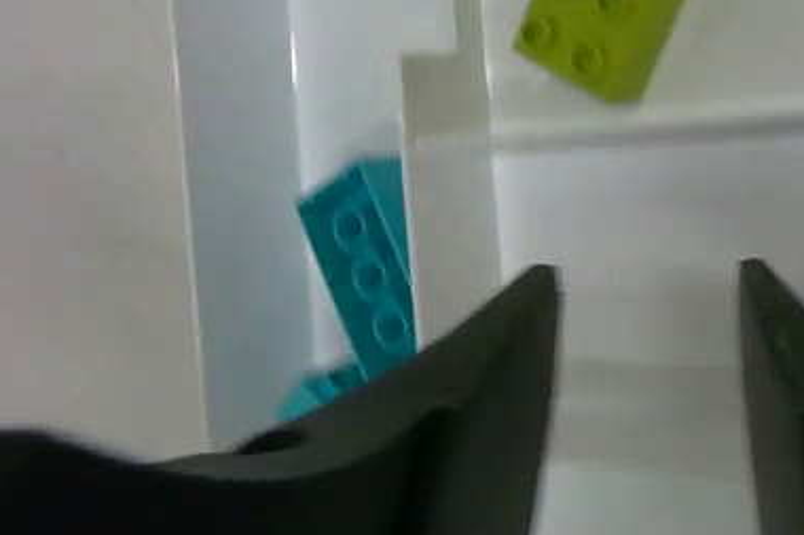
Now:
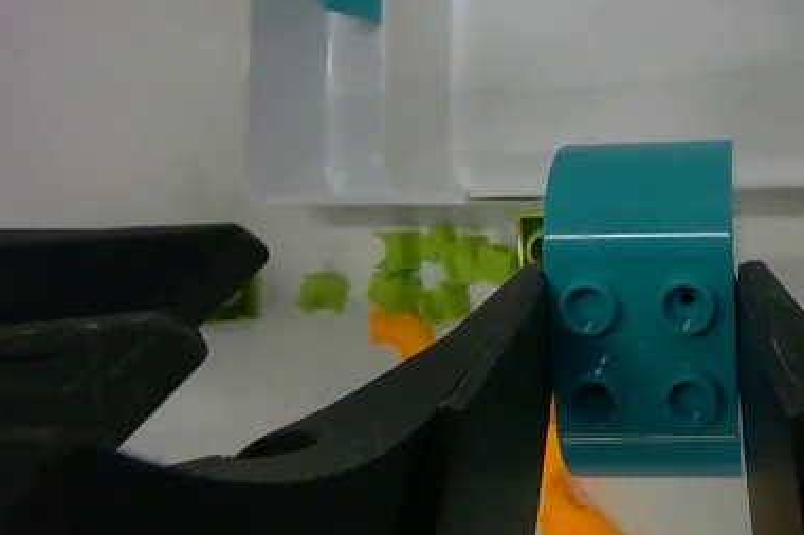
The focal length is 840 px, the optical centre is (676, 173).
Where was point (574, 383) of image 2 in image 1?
moved
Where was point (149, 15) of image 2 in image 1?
[41, 338]
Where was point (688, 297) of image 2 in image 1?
moved
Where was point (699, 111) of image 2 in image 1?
out of view
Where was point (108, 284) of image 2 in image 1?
out of view
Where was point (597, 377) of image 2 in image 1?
moved
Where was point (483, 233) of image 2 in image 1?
out of view
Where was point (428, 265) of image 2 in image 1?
out of view
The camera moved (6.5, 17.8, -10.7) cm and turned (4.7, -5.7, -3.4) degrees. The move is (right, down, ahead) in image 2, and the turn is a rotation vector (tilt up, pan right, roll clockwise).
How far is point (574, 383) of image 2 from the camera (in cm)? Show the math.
Same point in image 1: it moved, so can't triangulate
Estimated depth ≈ 13.8 cm
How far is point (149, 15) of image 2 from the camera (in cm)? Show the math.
Same point in image 1: (41, 338)
Lens distortion: too large to triangulate
Estimated depth ≈ 48.3 cm
